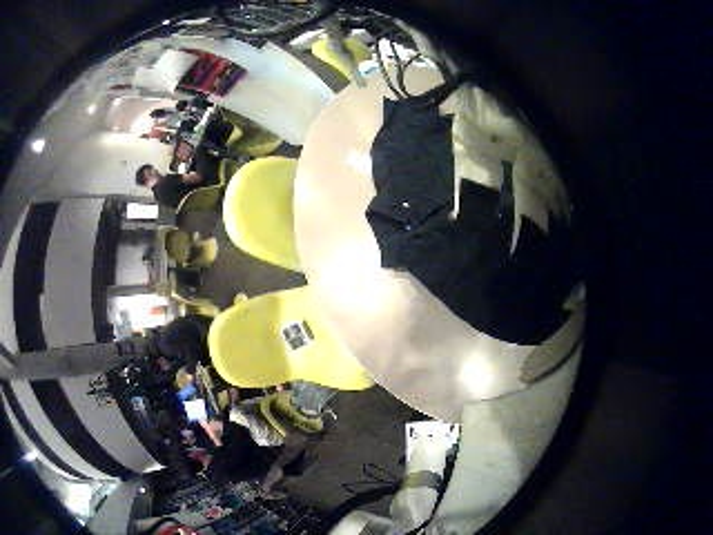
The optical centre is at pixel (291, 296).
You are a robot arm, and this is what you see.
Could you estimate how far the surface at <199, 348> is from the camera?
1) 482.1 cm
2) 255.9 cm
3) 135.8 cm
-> 3
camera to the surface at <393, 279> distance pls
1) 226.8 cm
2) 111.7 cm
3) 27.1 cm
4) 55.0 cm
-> 3
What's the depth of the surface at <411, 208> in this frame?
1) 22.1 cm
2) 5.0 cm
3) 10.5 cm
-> 1
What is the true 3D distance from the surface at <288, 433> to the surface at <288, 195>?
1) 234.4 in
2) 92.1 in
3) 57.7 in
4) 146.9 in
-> 3
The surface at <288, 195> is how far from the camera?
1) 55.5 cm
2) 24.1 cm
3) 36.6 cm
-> 1
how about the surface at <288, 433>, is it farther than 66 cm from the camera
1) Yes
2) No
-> 1
